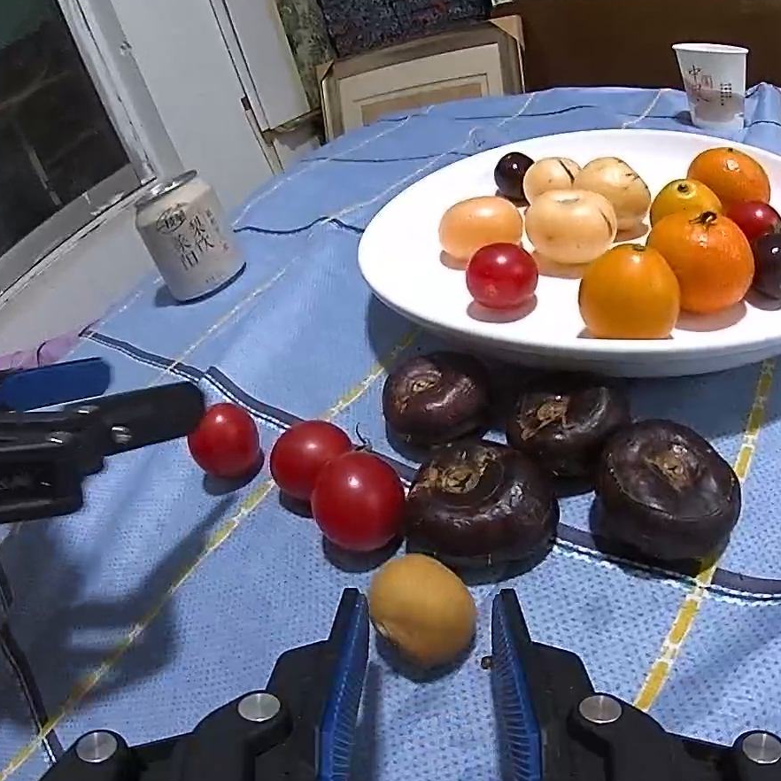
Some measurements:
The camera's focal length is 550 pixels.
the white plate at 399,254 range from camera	26.6 centimeters
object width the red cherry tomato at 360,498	2.9 centimeters
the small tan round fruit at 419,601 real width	3.0 centimeters
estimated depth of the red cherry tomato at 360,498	16.0 centimeters
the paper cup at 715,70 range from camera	33.9 centimeters
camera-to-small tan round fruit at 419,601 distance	13.0 centimeters
